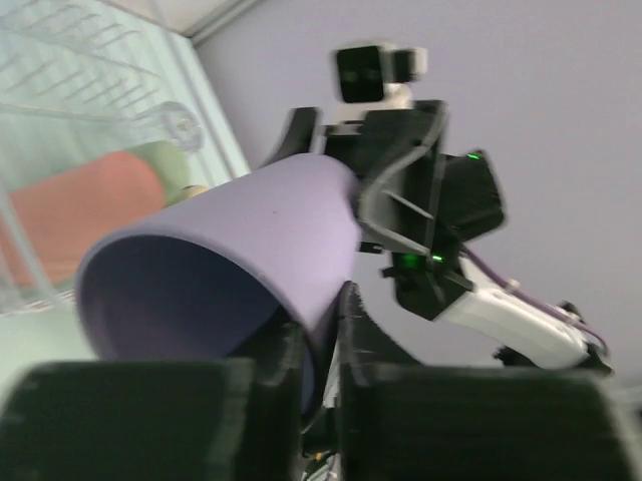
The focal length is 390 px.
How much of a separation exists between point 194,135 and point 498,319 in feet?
1.359

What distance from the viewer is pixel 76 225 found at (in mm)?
294

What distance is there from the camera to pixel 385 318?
887 millimetres

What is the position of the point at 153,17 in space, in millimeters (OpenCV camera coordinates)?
(-310, -412, 706)

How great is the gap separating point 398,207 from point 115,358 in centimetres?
15.8

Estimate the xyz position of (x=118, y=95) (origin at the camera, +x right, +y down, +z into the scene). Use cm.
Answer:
(-29.1, -20.9, 54.9)

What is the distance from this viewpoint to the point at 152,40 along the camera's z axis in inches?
26.77

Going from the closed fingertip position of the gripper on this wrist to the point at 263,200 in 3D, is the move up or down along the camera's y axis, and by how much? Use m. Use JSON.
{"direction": "up", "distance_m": 0.032}

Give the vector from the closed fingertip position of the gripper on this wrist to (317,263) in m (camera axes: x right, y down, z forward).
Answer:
(0.000, -0.012, -0.024)

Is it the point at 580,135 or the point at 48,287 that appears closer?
the point at 48,287

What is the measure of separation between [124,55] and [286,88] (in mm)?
324

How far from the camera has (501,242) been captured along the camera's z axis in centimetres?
77.6

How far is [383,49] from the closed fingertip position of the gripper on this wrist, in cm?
20.6

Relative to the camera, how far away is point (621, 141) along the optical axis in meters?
0.679

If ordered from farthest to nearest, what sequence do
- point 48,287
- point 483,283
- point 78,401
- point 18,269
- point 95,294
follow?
point 483,283, point 18,269, point 48,287, point 95,294, point 78,401

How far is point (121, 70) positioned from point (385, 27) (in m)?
0.476

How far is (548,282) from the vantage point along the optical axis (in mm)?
771

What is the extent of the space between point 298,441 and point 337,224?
10.2 cm

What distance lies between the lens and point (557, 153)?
712 mm

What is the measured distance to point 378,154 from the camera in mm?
259

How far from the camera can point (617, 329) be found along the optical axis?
0.757 m

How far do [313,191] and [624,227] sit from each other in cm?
78.1

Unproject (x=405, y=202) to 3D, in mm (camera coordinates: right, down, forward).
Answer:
(46, -23, 223)

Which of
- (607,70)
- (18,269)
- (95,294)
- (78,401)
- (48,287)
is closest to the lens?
(78,401)

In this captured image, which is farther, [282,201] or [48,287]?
[48,287]

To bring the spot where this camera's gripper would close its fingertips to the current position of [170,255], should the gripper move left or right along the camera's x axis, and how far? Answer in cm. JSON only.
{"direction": "left", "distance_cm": 5.8}

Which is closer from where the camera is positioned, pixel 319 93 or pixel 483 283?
pixel 483 283
